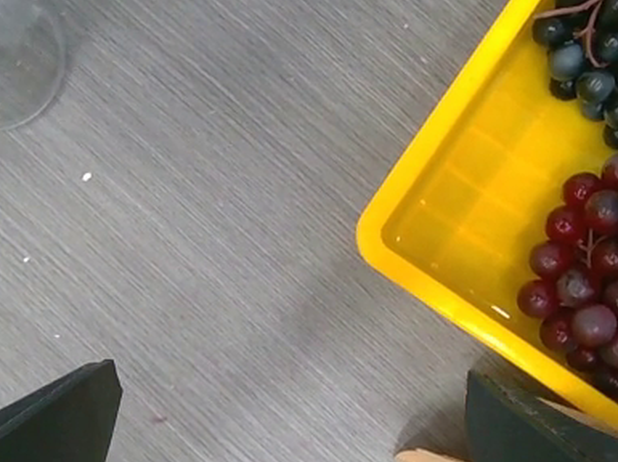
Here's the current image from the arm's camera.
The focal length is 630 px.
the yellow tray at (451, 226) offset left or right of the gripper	Right 0.089 metres
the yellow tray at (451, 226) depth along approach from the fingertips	0.183 metres
